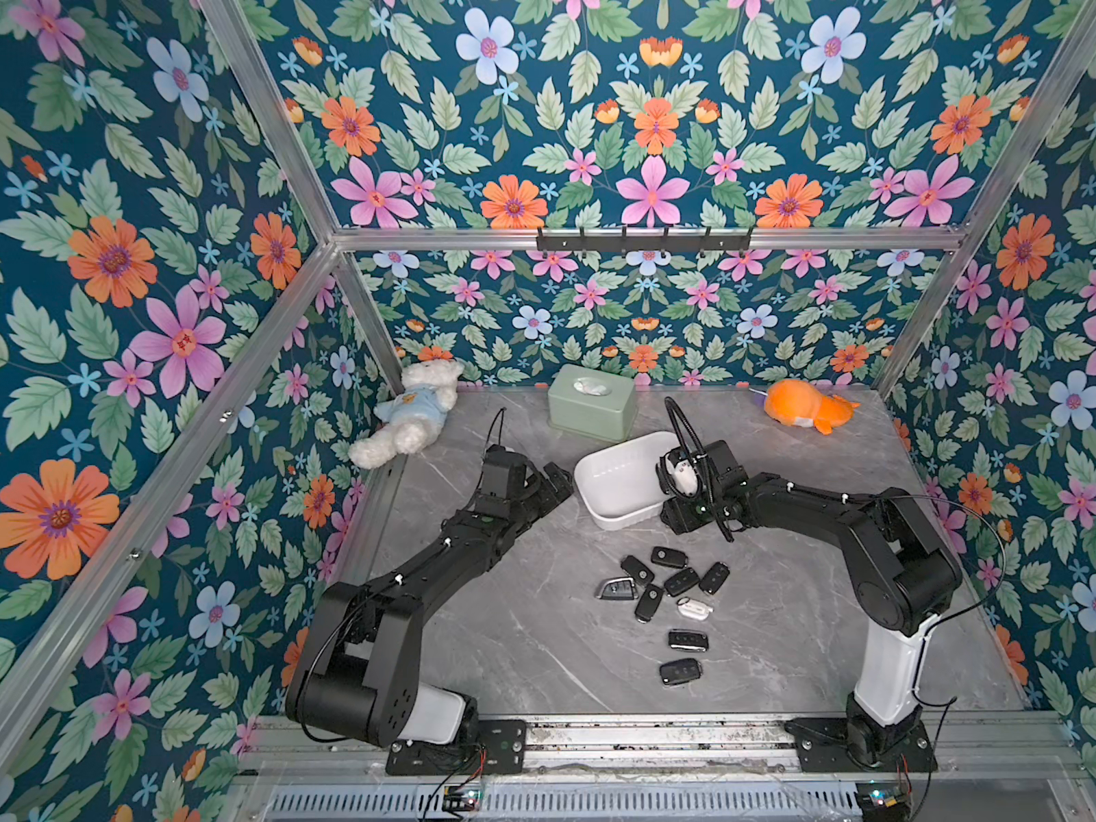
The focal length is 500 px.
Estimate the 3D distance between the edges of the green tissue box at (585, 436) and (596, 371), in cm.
14.7
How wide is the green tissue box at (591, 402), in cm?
19.6
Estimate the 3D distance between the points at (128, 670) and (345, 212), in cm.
76.3
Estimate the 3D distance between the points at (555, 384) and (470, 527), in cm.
52.4
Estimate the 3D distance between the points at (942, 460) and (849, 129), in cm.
67.4
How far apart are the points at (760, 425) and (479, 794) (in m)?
0.87
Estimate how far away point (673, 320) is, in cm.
111.5
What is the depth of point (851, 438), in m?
1.14
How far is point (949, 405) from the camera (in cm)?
102.6
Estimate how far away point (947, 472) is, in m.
1.04
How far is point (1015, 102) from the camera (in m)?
0.79
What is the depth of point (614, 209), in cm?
91.9
